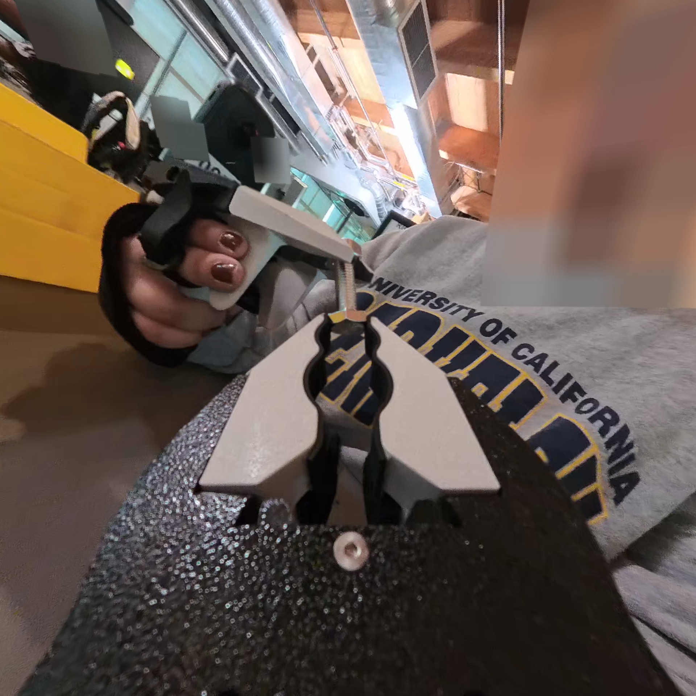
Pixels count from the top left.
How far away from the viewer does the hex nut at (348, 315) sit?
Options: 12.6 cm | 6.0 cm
12.6 cm
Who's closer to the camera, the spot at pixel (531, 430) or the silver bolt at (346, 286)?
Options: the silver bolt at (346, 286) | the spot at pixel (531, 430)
the silver bolt at (346, 286)
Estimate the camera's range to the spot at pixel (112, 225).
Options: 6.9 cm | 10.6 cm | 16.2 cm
16.2 cm
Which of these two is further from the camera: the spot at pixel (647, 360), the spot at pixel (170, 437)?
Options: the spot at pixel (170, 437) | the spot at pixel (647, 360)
the spot at pixel (647, 360)
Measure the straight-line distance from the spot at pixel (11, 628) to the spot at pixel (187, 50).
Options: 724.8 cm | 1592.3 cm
724.8 cm
